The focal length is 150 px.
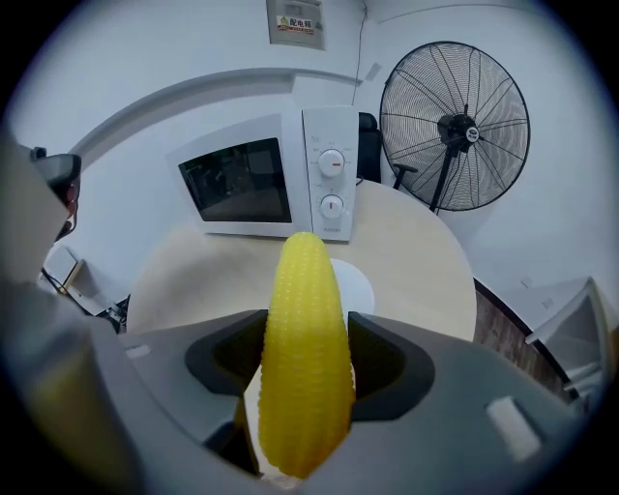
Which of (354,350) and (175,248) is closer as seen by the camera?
(354,350)

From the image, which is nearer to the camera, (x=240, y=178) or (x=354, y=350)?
(x=354, y=350)

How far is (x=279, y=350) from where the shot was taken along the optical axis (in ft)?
0.22

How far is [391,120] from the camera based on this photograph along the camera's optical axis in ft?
1.73

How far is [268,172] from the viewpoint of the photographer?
0.25 meters

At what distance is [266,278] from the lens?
26.5 centimetres

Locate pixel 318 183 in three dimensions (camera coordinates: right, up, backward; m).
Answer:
(0.016, 0.099, -0.232)

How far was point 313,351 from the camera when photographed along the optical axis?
65mm

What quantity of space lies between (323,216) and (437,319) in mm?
266

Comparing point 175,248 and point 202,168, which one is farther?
point 175,248

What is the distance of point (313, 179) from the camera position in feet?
0.75

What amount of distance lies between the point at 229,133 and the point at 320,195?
19.8cm

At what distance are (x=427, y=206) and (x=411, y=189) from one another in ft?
0.44

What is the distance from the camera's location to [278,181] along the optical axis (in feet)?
0.83

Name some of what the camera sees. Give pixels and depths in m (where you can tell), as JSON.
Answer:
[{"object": "small white plate", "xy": [360, 283], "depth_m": 0.235}, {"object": "yellow corn cob", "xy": [302, 359], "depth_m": 0.063}, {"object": "standing fan", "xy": [455, 127]}, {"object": "white microwave", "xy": [266, 175], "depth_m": 0.250}]

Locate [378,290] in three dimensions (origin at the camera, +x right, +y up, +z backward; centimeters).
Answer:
(11.7, -8.1, -22.7)

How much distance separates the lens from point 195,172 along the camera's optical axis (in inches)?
10.36

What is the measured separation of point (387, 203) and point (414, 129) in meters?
0.48
